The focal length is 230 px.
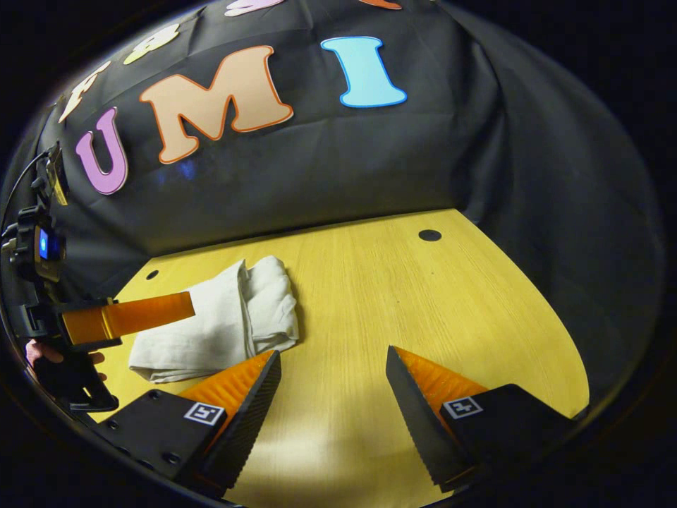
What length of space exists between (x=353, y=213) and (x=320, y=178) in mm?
138

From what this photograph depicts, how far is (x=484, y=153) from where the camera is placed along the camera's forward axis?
1.636 feet

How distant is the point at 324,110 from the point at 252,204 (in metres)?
0.326

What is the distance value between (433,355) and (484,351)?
74 millimetres

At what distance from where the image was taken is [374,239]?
529 millimetres

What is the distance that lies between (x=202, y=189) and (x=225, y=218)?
0.115m

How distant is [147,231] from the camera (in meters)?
0.549

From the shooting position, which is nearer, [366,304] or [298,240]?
[366,304]

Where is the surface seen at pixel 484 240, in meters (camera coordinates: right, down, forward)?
(0.337, -0.038, 0.447)

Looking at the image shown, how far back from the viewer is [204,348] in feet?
0.906

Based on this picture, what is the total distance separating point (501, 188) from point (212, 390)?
2.690 feet

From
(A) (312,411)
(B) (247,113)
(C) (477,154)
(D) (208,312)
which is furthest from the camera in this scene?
(C) (477,154)

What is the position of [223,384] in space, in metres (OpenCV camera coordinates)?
(-0.062, 0.081, 0.092)

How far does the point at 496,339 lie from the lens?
0.779 ft

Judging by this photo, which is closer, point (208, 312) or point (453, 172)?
point (208, 312)

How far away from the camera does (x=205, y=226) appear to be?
57.7 cm

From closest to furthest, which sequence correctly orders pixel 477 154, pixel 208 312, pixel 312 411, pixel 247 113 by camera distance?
pixel 312 411
pixel 208 312
pixel 247 113
pixel 477 154

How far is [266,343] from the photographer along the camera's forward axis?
29.4 centimetres

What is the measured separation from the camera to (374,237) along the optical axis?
0.539m

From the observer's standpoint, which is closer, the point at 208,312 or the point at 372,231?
the point at 208,312

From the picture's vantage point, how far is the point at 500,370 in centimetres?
19.5

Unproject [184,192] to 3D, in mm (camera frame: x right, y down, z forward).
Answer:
(-416, -195, 492)

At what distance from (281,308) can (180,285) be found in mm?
370
